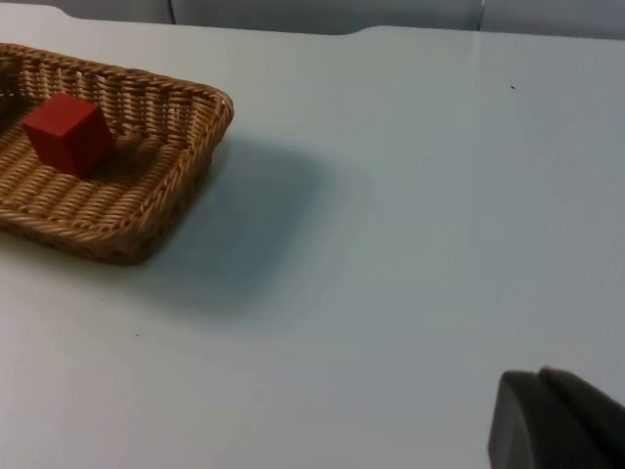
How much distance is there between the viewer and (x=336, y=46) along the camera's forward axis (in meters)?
0.728

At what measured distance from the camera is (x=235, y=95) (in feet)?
2.174

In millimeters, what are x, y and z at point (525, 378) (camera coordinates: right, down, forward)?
(41, 24, 114)

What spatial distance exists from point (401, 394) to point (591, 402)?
1.066 ft

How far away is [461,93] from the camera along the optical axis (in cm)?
66.0

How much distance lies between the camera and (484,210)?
539 mm

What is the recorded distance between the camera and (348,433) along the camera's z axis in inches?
15.81

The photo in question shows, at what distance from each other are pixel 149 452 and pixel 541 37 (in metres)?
0.648

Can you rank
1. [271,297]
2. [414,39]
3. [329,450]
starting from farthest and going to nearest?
[414,39] > [271,297] > [329,450]

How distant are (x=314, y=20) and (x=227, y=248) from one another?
0.425 metres

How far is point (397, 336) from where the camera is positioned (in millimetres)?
452

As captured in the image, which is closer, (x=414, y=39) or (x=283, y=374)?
(x=283, y=374)

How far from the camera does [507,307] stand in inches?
18.44

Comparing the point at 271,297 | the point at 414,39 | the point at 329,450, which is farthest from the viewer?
the point at 414,39

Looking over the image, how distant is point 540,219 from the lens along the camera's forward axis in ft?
1.742

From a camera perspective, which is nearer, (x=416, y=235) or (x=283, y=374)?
(x=283, y=374)

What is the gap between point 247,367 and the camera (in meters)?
0.435

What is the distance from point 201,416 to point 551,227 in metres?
0.335

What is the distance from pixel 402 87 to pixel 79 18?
47.7 centimetres

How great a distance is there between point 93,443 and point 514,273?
0.343m

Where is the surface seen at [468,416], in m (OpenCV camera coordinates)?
(0.107, 0.113, 0.409)

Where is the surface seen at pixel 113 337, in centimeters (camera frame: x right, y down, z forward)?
(-15.0, 6.5, 45.4)
